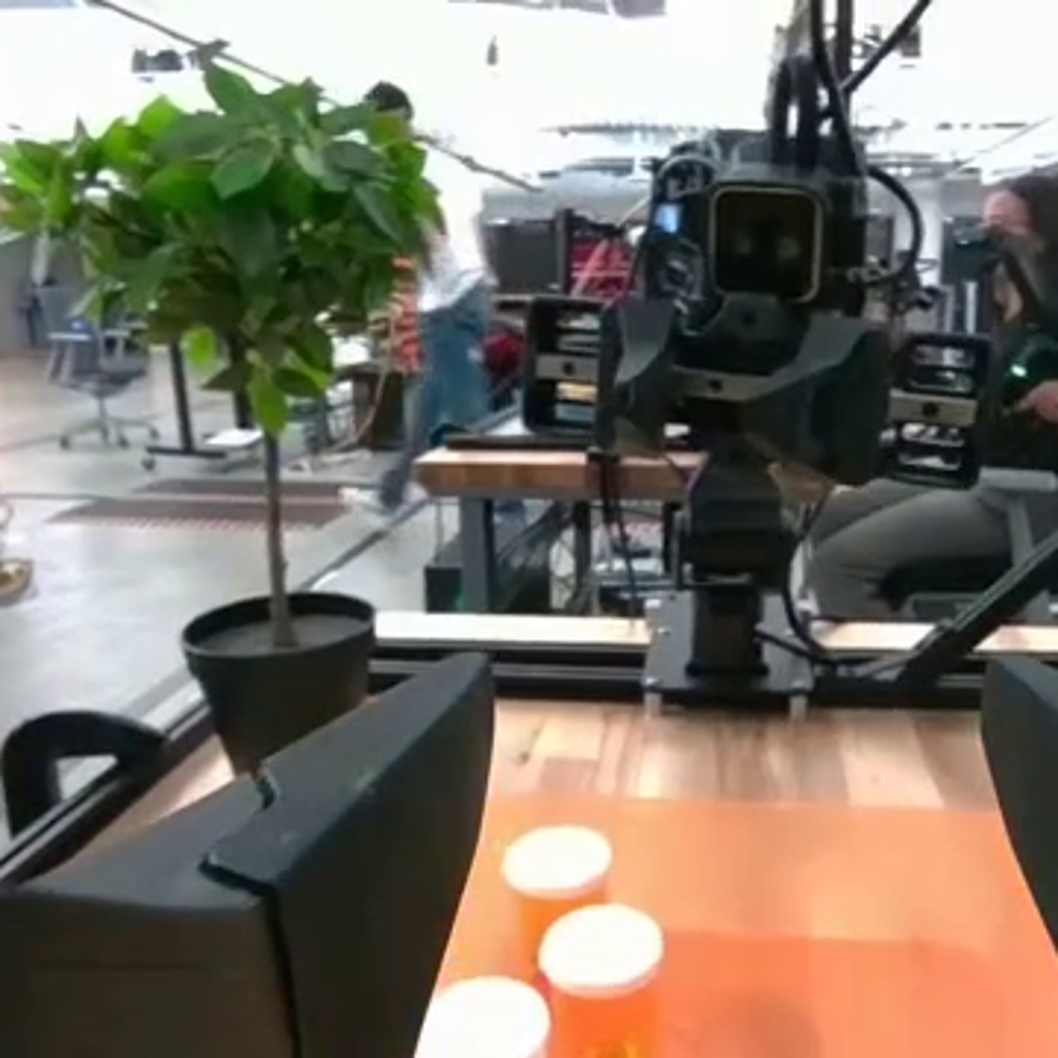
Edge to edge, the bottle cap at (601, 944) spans 4.7cm.
